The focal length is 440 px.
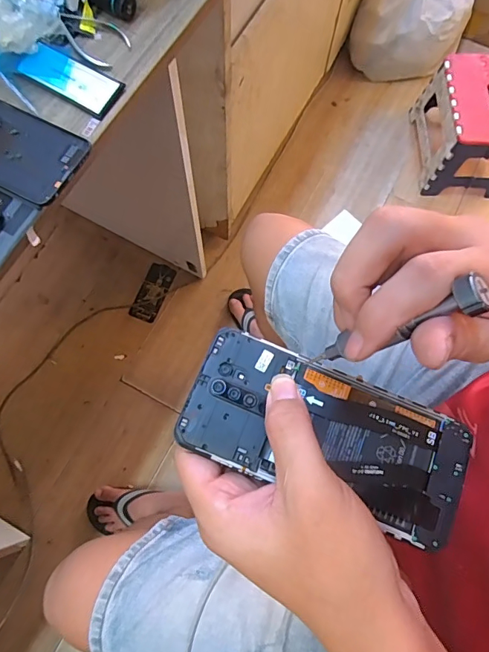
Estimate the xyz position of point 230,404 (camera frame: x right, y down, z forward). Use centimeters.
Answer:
(-0.8, 4.4, 24.8)

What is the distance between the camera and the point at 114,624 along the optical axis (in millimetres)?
448

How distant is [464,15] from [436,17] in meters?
0.102

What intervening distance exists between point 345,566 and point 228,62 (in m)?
0.698

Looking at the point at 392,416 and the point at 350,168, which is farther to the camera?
the point at 350,168

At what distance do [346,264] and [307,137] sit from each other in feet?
4.014

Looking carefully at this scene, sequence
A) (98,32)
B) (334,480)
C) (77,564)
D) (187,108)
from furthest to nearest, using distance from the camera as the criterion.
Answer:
(187,108) → (77,564) → (98,32) → (334,480)

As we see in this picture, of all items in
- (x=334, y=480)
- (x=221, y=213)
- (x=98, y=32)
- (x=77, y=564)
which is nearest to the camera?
(x=334, y=480)

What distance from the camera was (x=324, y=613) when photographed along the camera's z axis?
0.671 feet

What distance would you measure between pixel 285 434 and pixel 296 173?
1154 millimetres

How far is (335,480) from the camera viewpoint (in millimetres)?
213

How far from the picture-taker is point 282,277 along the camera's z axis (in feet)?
1.902

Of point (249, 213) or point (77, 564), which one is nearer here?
point (77, 564)

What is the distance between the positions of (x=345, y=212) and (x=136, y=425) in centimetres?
78.8

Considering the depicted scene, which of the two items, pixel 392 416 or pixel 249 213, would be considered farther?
pixel 249 213

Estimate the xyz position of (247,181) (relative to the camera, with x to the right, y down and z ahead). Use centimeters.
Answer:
(0.8, -34.9, 106.6)

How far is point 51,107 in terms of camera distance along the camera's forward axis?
41.2 centimetres

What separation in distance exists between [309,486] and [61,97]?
0.405 meters

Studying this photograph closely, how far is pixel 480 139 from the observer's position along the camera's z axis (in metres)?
1.062

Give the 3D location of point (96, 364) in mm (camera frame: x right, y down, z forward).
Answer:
(-365, 94, 1087)

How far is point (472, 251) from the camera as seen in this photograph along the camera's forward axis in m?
0.199

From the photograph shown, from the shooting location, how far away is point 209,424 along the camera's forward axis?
244mm

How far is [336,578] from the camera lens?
20.0 centimetres
